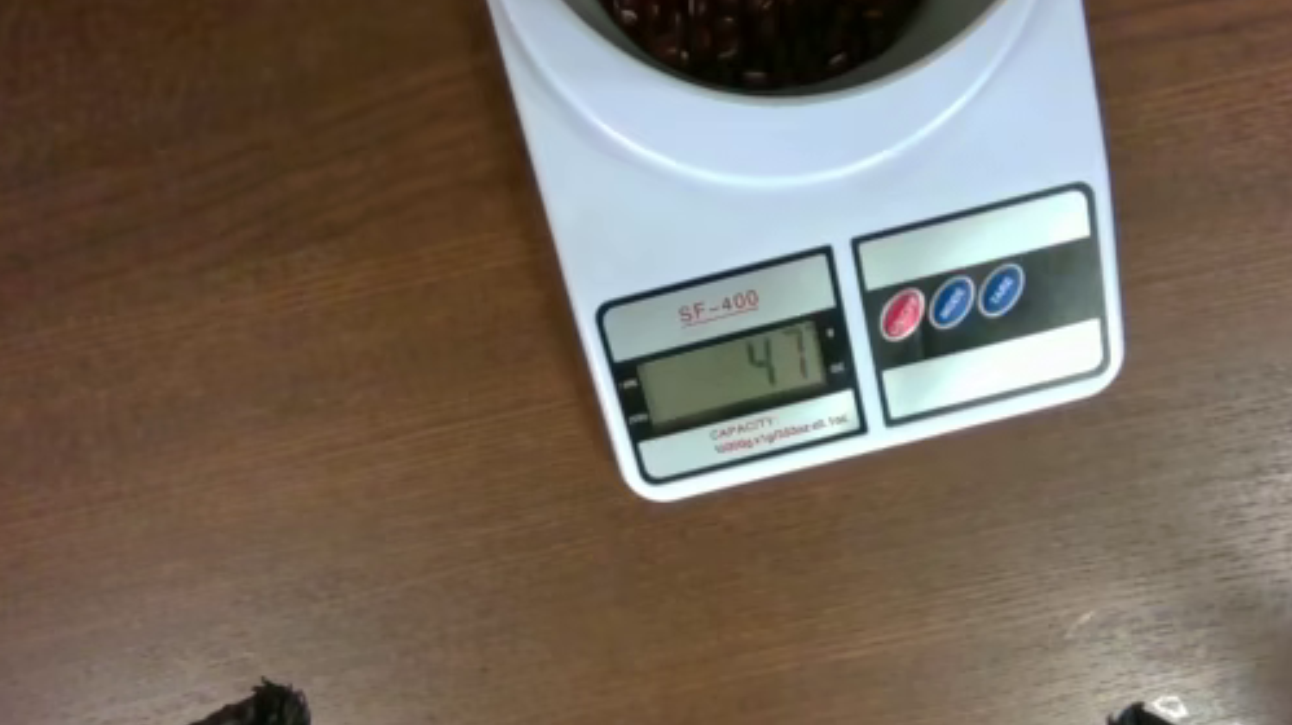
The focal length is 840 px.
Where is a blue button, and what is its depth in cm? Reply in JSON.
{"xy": [1008, 280], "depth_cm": 23.8}
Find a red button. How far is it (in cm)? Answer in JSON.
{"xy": [904, 309], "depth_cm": 23.9}
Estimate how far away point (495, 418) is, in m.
0.263
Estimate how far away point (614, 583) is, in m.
0.273
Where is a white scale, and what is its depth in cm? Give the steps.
Pixel: (835, 247)
Edges: (557, 248), (1098, 118)
Size in pixels = √((1098 − 557)² + (248 − 118)²) = 556 px
Actual size ≈ 15.2 cm
Distance = focal length × actual size ÷ size in pixels = 840 × 15.2 ÷ 556 = 23.0 cm
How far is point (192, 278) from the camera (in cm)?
25.3
